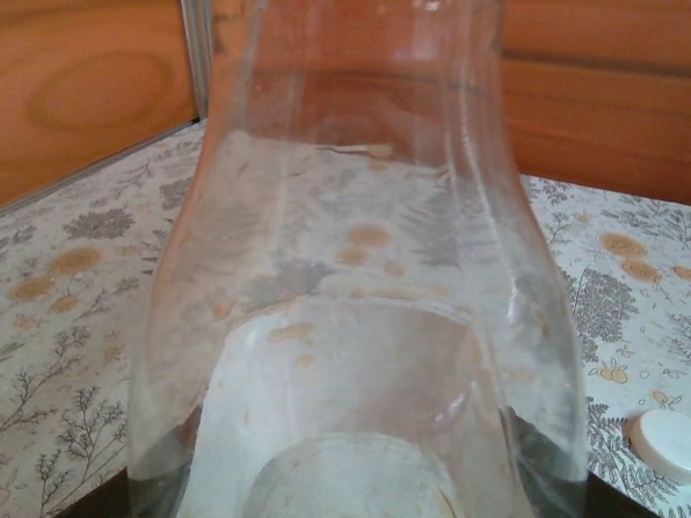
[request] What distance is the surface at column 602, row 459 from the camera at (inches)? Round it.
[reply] 10 in from the camera.
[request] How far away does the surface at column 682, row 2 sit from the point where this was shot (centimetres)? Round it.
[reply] It's 45 cm away.
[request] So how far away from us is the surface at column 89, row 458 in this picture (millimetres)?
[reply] Close to 232 mm.
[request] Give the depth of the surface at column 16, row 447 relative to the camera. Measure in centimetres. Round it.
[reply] 24 cm.
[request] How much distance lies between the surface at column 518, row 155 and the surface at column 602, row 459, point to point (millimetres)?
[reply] Somewhere around 426 mm.
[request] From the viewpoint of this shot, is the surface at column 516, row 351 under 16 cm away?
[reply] no
